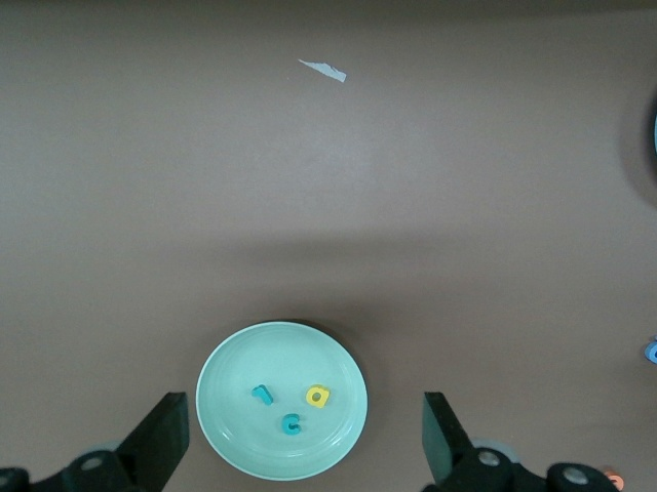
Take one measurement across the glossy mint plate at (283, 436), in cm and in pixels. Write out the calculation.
Real size ≈ 19.7 cm
Edges: (196, 401), (366, 401)
Size in the image = 366 - 196 = 170 px
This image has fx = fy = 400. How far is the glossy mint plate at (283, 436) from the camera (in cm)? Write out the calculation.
Distance = focal length × real size / size in the image = 400 × 19.7 / 170 = 46.4 cm
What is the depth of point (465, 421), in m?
0.487
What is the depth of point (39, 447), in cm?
49.2
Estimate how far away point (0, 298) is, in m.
0.466
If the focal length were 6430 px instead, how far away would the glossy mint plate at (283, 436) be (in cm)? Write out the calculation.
Distance = focal length × real size / size in the image = 6430 × 19.7 / 170 = 745.1 cm
